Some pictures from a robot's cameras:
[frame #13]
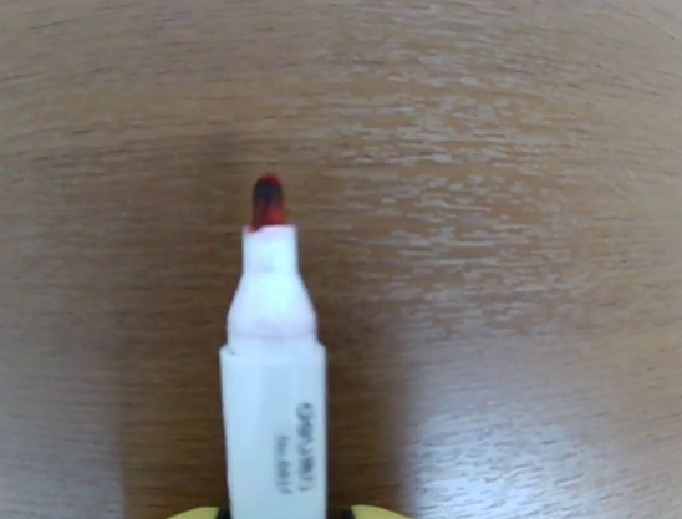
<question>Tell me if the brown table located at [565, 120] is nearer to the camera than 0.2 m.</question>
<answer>Yes.</answer>
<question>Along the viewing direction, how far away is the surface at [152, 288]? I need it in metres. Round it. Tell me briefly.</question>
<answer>Roughly 0.09 m.</answer>
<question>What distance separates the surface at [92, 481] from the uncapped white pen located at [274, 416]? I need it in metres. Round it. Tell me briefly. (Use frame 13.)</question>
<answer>It comes to 0.04 m.</answer>
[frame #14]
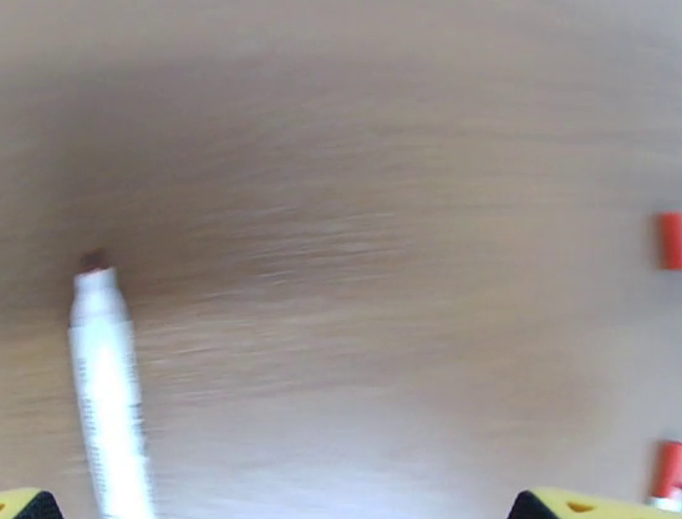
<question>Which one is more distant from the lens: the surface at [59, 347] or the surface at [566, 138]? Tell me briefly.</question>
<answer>I think the surface at [566, 138].</answer>
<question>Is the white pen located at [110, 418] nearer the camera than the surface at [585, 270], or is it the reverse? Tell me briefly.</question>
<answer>Should be the white pen located at [110, 418].</answer>
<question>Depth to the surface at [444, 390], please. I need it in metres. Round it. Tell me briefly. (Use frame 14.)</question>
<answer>That's 0.22 m.</answer>
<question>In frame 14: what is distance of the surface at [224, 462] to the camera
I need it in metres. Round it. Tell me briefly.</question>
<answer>Maybe 0.18 m.</answer>
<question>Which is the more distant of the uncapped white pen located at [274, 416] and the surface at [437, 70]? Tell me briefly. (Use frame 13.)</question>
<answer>It would be the surface at [437, 70].</answer>
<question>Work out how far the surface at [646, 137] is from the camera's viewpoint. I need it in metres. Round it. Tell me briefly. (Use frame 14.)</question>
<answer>0.30 m or so.</answer>
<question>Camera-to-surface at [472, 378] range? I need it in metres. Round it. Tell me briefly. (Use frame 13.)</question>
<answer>Somewhere near 0.09 m.</answer>
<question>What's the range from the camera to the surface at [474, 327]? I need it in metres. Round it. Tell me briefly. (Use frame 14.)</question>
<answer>0.23 m.</answer>
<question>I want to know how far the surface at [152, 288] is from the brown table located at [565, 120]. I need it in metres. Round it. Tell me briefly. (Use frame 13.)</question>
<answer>About 0.08 m, straight-line.</answer>
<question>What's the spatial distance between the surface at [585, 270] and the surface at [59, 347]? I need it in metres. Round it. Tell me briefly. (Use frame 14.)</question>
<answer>Best guess: 0.25 m.</answer>
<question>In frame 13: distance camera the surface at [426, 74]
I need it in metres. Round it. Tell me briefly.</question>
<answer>Roughly 0.09 m.</answer>
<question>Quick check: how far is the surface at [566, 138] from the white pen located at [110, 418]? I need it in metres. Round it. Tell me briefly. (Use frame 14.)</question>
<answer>Straight line: 0.26 m.</answer>
